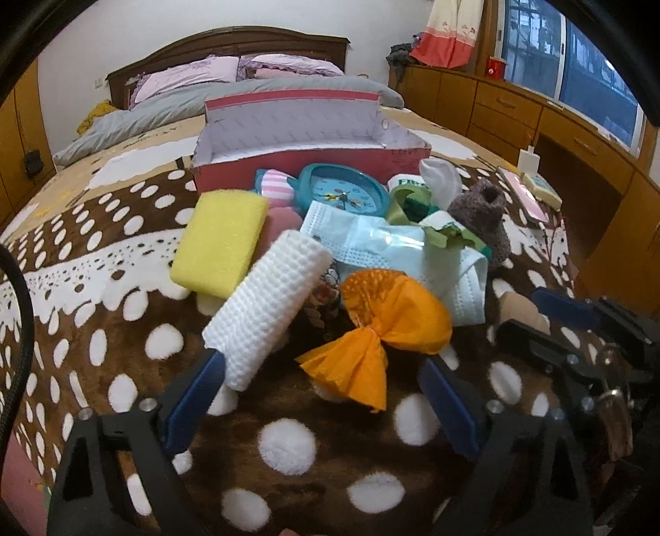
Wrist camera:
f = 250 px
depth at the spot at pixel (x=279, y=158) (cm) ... 22.0
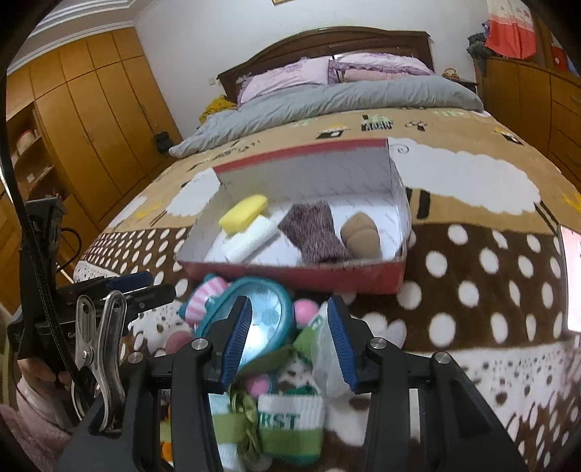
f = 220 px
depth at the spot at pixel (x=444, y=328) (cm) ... 15.2
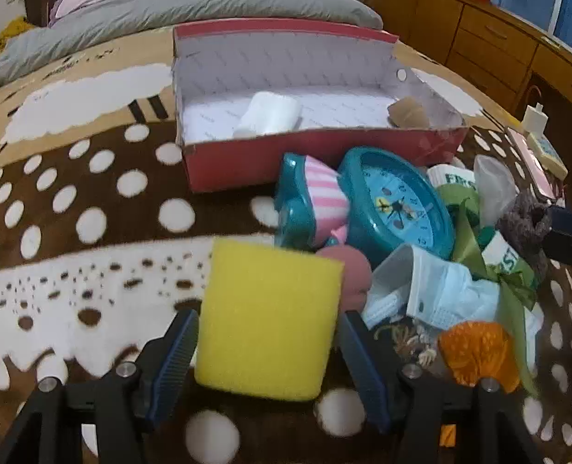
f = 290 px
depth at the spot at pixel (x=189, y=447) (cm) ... 10.1
